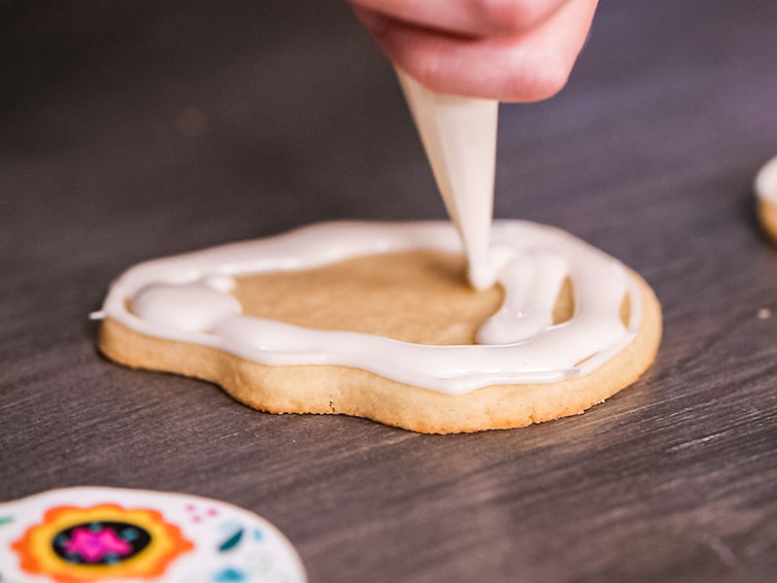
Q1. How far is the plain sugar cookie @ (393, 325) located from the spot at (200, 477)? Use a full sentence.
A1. distance from the plain sugar cookie @ (393, 325) to the spot at (200, 477) is roughly 4.4 cm

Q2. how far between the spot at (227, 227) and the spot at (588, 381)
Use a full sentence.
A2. Going straight from the spot at (227, 227) to the spot at (588, 381) covers 9.8 cm.

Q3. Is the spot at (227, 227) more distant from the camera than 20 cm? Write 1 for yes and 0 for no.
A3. 1

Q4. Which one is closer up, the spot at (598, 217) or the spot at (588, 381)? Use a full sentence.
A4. For the spot at (598, 217) versus the spot at (588, 381), closer to the camera is the spot at (588, 381).

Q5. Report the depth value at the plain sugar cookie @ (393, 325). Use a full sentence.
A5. The camera's distance to the plain sugar cookie @ (393, 325) comes out to 26.5 cm.

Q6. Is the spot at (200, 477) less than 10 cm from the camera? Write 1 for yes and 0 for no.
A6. 0

